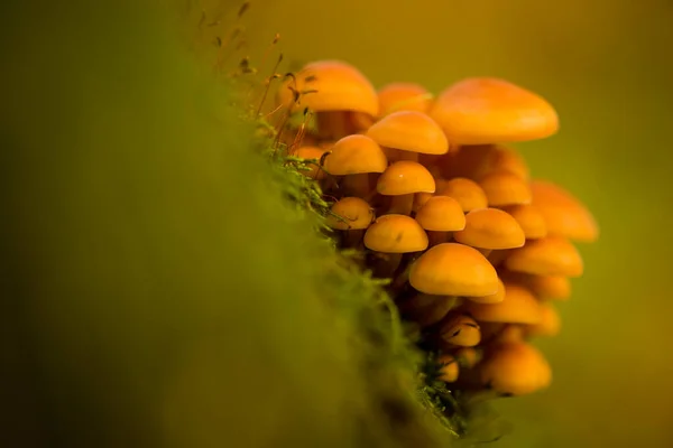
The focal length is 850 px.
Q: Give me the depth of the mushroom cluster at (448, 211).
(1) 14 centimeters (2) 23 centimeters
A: 1
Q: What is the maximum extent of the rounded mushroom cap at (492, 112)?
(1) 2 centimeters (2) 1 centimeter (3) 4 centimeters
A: 1
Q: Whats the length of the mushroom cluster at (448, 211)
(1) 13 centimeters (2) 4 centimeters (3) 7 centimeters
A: 3
